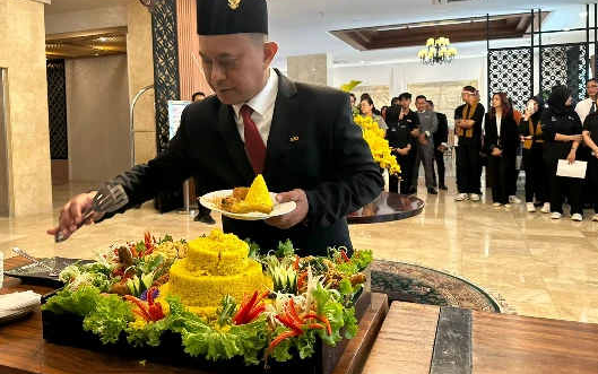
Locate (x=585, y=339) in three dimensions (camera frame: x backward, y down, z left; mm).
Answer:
(-1073, 302, -566)

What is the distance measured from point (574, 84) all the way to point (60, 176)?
12092 millimetres

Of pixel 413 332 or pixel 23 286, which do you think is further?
pixel 23 286

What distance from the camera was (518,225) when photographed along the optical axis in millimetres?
6766

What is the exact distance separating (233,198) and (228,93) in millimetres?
298

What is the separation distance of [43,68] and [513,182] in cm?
774

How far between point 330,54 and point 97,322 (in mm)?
16917

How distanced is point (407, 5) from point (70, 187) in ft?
27.7

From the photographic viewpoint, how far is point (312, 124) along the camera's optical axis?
157cm

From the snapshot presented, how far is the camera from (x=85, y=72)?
1276 cm

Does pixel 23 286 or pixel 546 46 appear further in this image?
pixel 546 46

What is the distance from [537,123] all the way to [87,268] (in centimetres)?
785

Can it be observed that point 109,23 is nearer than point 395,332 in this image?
No

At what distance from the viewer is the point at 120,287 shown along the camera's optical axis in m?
1.08

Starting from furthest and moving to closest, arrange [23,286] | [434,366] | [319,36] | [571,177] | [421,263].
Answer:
[319,36] > [571,177] > [421,263] > [23,286] > [434,366]

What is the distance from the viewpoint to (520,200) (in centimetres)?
893

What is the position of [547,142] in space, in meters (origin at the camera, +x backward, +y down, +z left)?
(-7.40, -0.61, -3.42)

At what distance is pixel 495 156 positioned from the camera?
8510 millimetres

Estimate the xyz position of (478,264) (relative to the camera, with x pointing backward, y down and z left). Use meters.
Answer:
(-4.87, 0.70, -1.62)

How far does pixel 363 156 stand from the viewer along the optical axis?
61.1 inches

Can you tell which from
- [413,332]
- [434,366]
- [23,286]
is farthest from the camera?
[23,286]

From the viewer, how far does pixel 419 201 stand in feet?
11.9

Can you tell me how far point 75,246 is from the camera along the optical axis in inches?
222
